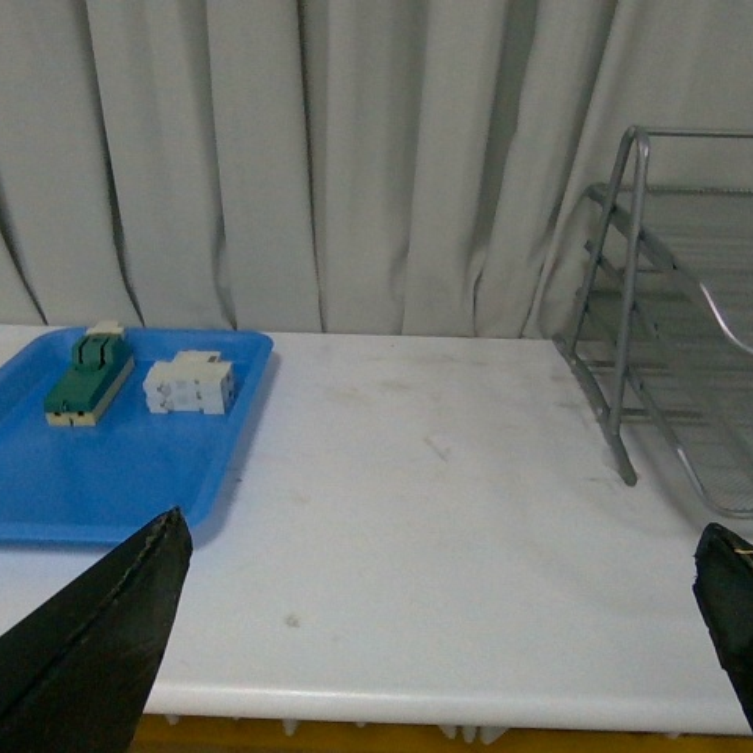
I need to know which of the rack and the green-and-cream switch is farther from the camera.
The farther one is the green-and-cream switch.
